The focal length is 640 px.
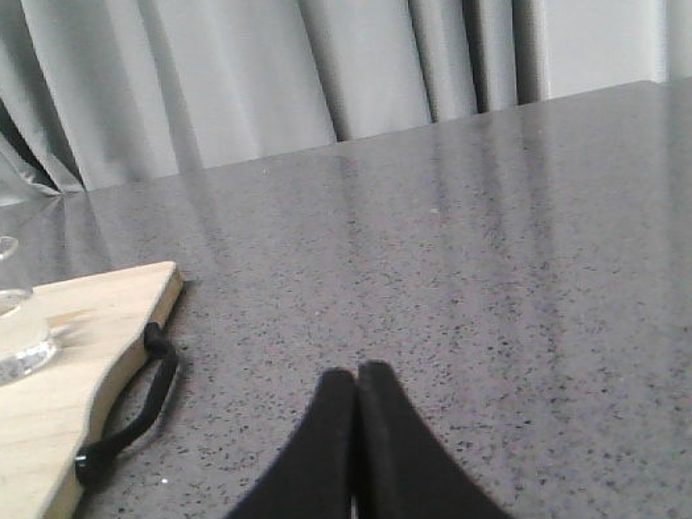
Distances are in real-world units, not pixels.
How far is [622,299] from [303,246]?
0.223 m

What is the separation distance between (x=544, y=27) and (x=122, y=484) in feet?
2.044

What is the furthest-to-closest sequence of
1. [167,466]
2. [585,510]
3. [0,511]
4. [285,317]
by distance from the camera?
[285,317] > [167,466] > [0,511] > [585,510]

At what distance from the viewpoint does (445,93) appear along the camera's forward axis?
2.345 ft

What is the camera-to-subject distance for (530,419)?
24.9cm

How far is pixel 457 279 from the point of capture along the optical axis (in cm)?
36.7

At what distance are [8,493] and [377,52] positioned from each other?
1.873 feet

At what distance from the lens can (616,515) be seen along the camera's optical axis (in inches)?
7.93

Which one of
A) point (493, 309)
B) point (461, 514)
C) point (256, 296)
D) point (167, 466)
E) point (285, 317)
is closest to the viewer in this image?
point (461, 514)

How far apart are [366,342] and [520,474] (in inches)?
4.53

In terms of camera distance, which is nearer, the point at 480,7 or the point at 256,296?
the point at 256,296

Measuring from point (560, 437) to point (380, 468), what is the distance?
0.175 metres

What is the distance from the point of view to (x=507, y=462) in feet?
0.755

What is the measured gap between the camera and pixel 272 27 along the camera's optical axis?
677mm

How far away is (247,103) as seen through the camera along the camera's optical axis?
0.706 m

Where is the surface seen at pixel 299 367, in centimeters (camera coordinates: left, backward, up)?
(2.3, -31.4, -5.2)

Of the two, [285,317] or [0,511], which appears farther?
[285,317]

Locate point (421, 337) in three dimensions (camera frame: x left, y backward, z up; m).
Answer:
(-0.037, -0.317, -0.038)

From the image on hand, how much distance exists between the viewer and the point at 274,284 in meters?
0.409

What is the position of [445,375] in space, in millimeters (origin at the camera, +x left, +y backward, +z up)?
(-44, -284, -51)

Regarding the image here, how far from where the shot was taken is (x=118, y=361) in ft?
1.057

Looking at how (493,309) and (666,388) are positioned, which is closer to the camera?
(666,388)

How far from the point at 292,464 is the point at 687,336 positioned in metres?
0.247
